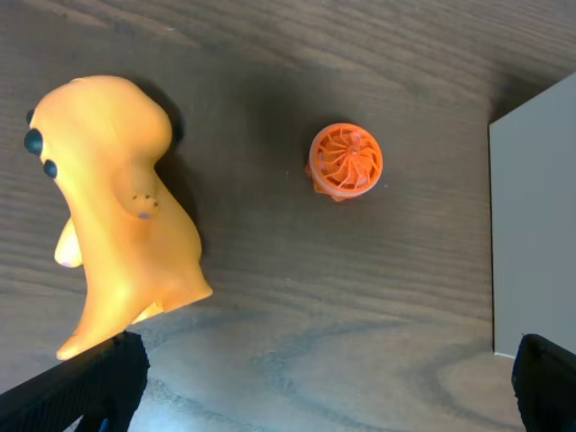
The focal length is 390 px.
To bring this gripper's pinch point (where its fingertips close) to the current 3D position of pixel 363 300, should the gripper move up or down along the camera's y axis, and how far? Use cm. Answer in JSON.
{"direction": "down", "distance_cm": 2.6}

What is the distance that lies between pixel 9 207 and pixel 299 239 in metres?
0.18

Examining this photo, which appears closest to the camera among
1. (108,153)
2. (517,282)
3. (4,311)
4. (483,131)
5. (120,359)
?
(120,359)

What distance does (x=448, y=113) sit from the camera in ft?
1.02

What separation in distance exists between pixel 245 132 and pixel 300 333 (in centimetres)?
14.4

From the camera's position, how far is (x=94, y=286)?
0.20 m

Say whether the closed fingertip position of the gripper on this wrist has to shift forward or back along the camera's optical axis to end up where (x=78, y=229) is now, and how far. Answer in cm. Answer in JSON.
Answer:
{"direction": "forward", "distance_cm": 10.7}

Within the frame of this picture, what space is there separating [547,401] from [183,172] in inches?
9.42

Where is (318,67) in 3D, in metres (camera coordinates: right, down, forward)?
(0.024, -0.114, 0.300)

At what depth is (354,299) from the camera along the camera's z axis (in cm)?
27.2

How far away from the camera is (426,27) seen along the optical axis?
324mm

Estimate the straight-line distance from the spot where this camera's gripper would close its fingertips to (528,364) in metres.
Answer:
0.05

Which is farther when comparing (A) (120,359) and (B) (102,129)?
(B) (102,129)

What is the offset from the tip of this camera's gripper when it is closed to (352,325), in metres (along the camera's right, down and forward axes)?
(0.037, 0.043, 0.174)

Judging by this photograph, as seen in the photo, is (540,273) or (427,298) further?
(427,298)

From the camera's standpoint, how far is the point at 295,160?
0.931 feet

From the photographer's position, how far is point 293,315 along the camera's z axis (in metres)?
0.26

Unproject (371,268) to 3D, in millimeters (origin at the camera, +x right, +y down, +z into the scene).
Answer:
(61, 38, 278)

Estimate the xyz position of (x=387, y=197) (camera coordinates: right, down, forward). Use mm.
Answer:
(75, -14, 290)

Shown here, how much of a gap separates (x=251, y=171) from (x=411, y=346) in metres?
0.17

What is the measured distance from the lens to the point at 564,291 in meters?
0.22

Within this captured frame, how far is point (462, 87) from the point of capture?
319 millimetres

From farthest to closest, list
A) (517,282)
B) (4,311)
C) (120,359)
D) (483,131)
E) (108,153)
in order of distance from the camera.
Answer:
1. (483,131)
2. (517,282)
3. (4,311)
4. (108,153)
5. (120,359)

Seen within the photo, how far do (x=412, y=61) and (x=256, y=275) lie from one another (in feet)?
0.70

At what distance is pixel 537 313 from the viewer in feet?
0.79

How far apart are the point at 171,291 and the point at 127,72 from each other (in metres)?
0.16

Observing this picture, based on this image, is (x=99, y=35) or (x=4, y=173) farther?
(x=99, y=35)
